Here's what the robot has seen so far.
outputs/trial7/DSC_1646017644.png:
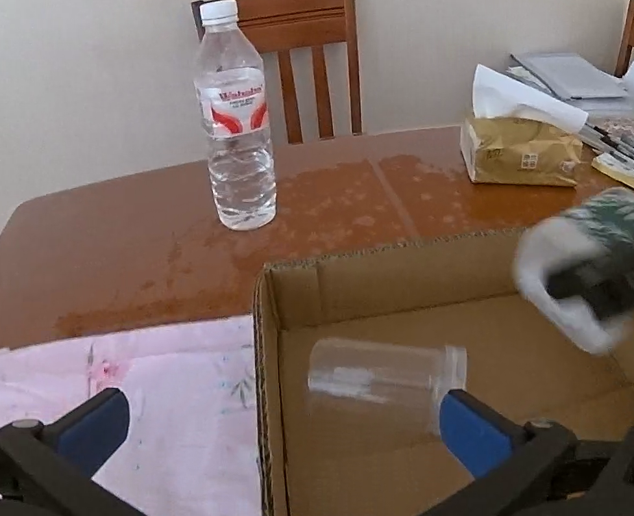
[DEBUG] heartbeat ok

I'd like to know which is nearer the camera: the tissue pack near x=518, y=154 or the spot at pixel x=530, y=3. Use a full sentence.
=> Between the spot at pixel x=530, y=3 and the tissue pack near x=518, y=154, the nearer to the camera turns out to be the tissue pack near x=518, y=154.
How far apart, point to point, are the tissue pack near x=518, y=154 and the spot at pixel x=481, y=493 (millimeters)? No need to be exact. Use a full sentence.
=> In the real scene, the tissue pack near x=518, y=154 and the spot at pixel x=481, y=493 are separated by 481 millimetres, point to point.
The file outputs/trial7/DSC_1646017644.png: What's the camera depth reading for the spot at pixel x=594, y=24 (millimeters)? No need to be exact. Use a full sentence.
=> The scene depth at the spot at pixel x=594, y=24 is 1217 millimetres.
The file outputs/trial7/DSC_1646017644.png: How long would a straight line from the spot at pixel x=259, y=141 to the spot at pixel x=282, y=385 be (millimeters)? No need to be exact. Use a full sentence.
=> The spot at pixel x=259, y=141 and the spot at pixel x=282, y=385 sit about 225 millimetres from each other.
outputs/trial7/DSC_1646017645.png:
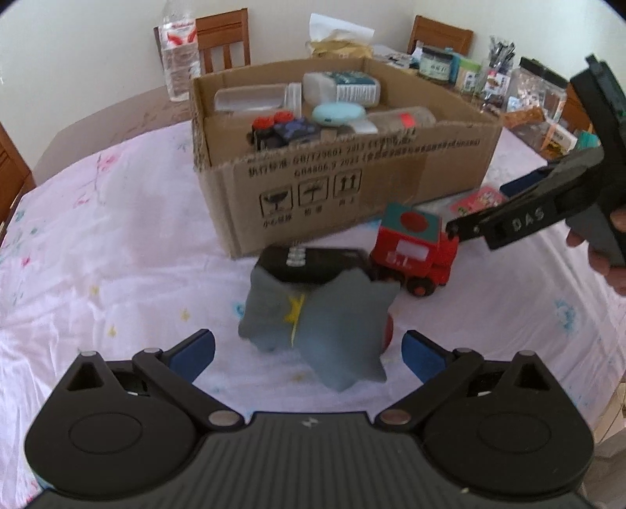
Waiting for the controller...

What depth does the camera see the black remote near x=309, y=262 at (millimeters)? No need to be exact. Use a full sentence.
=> Looking through the camera, the black remote near x=309, y=262 is about 160 millimetres away.
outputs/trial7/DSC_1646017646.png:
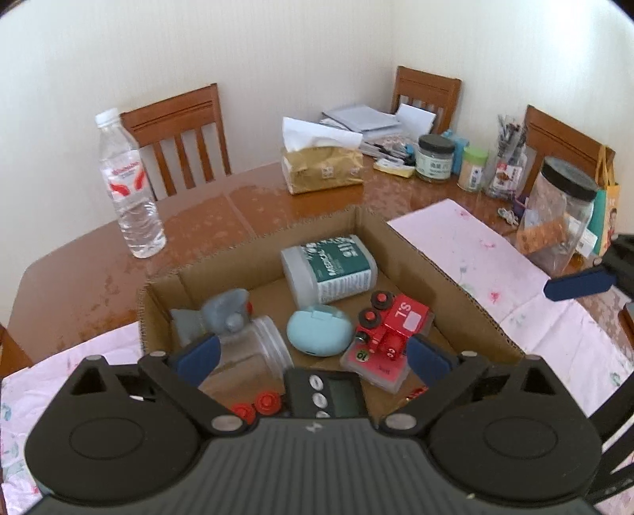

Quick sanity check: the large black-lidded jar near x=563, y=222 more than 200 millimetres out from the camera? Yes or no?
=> yes
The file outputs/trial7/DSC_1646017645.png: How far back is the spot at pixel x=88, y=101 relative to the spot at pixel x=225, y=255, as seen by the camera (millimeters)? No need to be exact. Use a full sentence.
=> Compared with the spot at pixel x=225, y=255, the spot at pixel x=88, y=101 is farther from the lens by 620 millimetres.
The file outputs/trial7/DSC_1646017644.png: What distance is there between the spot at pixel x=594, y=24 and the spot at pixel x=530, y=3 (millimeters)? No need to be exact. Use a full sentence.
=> The distance separating the spot at pixel x=594, y=24 and the spot at pixel x=530, y=3 is roughly 266 millimetres.
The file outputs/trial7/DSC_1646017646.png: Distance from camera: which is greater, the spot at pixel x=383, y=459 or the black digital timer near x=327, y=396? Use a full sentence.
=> Of the spot at pixel x=383, y=459 and the black digital timer near x=327, y=396, the more distant from the viewpoint is the black digital timer near x=327, y=396.
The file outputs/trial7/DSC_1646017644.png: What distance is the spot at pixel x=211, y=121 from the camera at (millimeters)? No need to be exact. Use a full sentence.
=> The spot at pixel x=211, y=121 has a depth from the camera of 408 millimetres.
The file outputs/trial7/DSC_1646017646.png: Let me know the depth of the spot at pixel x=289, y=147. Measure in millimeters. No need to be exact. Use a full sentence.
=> Looking through the camera, the spot at pixel x=289, y=147 is about 468 millimetres away.
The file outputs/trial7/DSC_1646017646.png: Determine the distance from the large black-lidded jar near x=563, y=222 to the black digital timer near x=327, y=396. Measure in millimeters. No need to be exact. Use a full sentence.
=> A straight line from the large black-lidded jar near x=563, y=222 to the black digital timer near x=327, y=396 would be 380 millimetres long.
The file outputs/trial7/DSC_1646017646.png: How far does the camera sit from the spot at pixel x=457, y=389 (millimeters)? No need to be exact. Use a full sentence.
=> The spot at pixel x=457, y=389 appears at a camera distance of 72 millimetres.
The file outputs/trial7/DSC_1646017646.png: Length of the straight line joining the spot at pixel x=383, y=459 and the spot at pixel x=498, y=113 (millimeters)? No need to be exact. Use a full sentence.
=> The direct distance between the spot at pixel x=383, y=459 and the spot at pixel x=498, y=113 works out to 1284 millimetres.
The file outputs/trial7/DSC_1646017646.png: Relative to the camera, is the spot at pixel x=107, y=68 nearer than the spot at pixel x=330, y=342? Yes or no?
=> no
